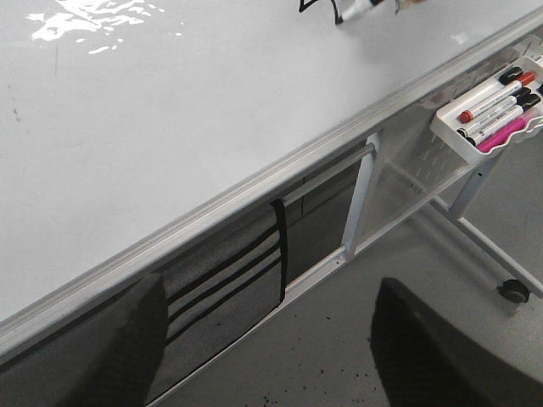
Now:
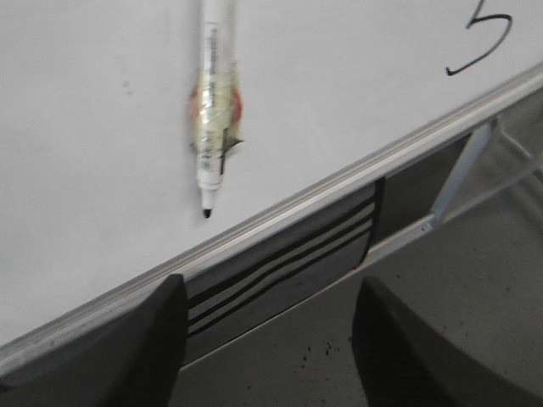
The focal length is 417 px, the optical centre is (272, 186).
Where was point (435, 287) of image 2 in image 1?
[365, 326]
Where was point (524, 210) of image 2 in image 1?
[435, 243]
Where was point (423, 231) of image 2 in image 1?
[338, 264]
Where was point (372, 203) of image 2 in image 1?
[277, 231]
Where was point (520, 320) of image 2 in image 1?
hidden
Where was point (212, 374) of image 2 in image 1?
out of view
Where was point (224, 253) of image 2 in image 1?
[117, 275]
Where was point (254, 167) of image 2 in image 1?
[141, 187]
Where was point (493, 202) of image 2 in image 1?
[407, 238]
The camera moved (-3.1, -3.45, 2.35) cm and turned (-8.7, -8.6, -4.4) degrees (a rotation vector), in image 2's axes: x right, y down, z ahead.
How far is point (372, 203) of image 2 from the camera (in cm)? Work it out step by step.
Match in image 1: (277, 231)
Lens distortion: small
Corrected for the turn = (277, 231) rotated by (8.7, 8.6, 4.4) degrees = (339, 170)
Shift in x = 339 - 372 = -33 px
Pixels from centre = 339 - 272 = 67 px
Depth = (focal length * move right - pixels from centre * move ahead) / shift = (417 * (-3.1) - 67 * 2.35) / (-33) = (-1292.7 - 157.45) / (-33) = -1450.15 / (-33) = 43.9 cm
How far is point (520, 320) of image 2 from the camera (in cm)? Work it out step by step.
Match in image 1: hidden, so can't triangulate
Depth by eye ~ 100.5 cm
